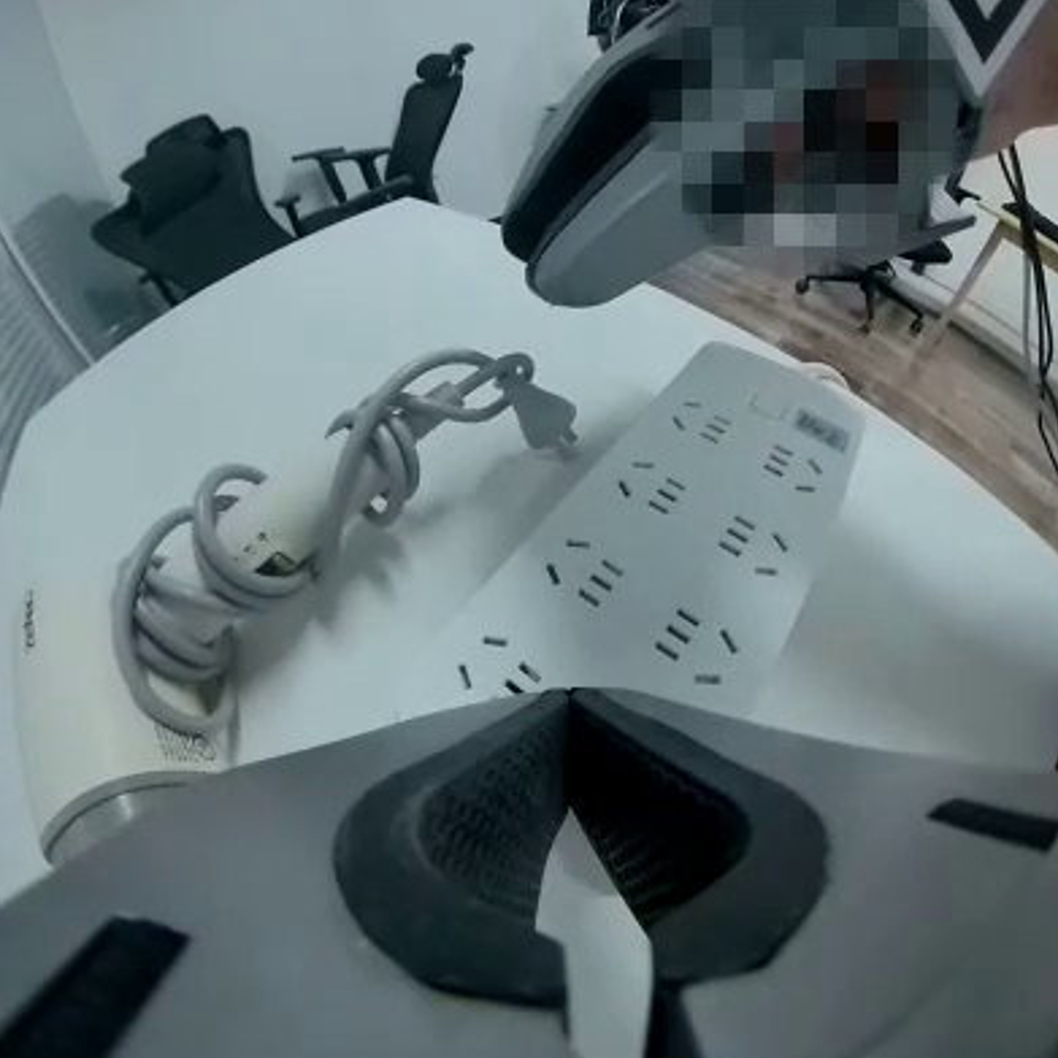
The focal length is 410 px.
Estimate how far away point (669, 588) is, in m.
0.127
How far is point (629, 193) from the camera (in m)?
0.093
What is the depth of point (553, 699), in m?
0.099
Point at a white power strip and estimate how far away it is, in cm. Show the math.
Position in the image: (667, 577)
Endpoints: (563, 503), (759, 682)
Span in pixels = √((759 - 563)² + (682 - 503)²) = 265 px
Real span ≈ 8.8 cm
Distance from the camera = focal length × real span / span in pixels = 410 × 8.8 / 265 = 13.6 cm
